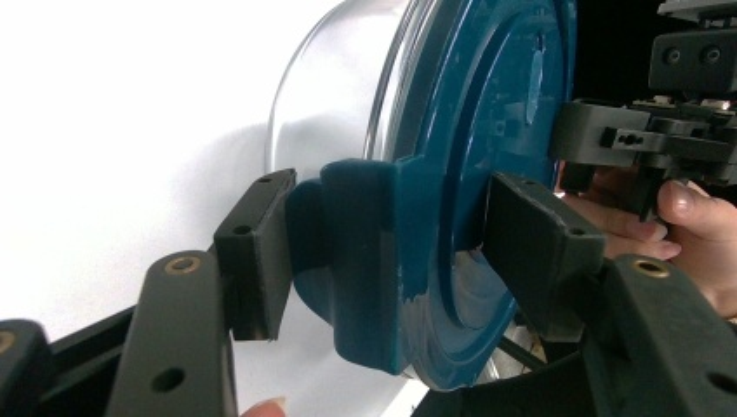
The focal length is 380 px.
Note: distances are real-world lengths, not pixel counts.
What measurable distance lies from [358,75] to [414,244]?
0.174 m

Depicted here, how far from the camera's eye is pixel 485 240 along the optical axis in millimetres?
112

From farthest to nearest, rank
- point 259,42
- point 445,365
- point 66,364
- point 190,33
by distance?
1. point 259,42
2. point 190,33
3. point 445,365
4. point 66,364

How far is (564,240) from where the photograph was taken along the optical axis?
77 mm

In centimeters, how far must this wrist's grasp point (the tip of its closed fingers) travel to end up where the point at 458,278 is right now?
3.4

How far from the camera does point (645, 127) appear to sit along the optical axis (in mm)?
157

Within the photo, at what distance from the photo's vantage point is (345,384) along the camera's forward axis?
16.8 cm

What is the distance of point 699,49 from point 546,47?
0.138 meters

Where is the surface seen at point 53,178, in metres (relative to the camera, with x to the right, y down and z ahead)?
(-0.092, -0.009, 0.110)

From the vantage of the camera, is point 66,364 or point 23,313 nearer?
point 66,364

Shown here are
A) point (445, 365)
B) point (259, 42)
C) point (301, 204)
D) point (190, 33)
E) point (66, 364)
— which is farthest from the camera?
point (259, 42)

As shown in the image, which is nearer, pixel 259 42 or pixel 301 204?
pixel 301 204

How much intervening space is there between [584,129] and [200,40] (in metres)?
0.161

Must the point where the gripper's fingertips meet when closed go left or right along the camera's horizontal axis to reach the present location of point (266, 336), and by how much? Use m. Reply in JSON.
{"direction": "left", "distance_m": 0.026}

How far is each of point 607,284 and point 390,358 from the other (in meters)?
0.049

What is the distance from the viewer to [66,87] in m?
0.118

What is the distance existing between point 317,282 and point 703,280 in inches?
9.47

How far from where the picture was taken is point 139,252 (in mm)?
121

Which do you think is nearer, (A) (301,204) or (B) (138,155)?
(A) (301,204)

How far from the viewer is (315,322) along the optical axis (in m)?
0.165

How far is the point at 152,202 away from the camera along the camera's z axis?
0.419ft

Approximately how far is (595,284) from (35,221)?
0.141 metres

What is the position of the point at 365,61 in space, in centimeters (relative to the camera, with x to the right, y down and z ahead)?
(-0.2, -9.5, 24.3)

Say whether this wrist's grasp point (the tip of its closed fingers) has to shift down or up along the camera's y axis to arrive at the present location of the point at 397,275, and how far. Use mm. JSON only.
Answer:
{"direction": "down", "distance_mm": 19}

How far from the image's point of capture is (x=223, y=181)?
149 mm

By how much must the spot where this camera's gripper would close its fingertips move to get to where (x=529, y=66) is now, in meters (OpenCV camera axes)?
(0.048, -0.042, 0.016)

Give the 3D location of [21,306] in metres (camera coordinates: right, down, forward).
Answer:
(-0.091, 0.026, 0.098)
